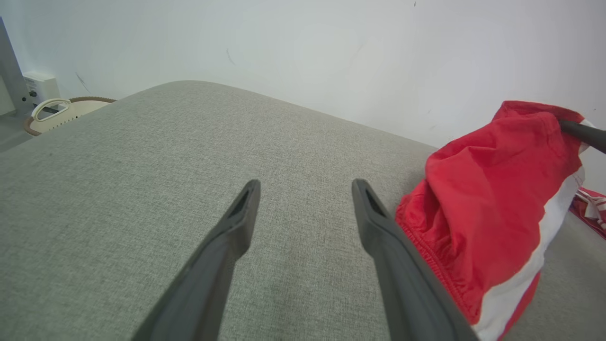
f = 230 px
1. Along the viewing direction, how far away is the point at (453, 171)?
Close to 0.22 m.
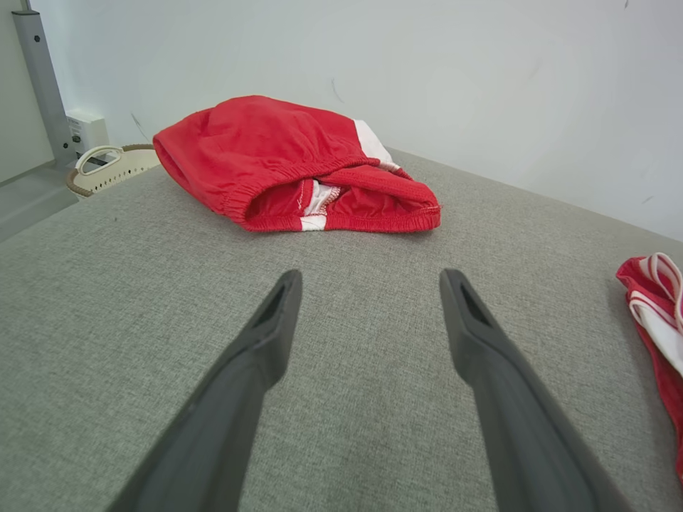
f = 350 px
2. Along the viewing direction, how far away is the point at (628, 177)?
Close to 0.51 m.
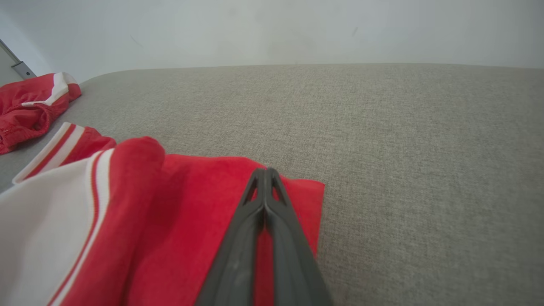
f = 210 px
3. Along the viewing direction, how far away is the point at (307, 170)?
Close to 0.14 m.
